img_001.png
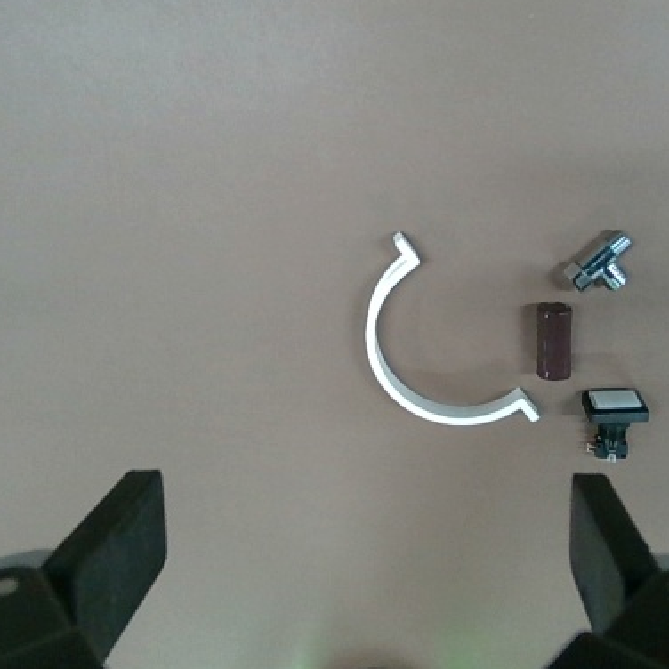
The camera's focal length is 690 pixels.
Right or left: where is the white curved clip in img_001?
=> right
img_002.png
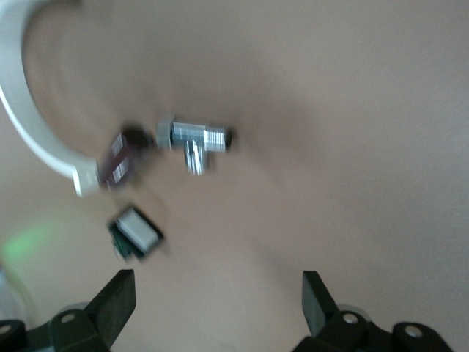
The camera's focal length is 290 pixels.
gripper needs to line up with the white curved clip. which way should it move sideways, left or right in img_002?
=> left
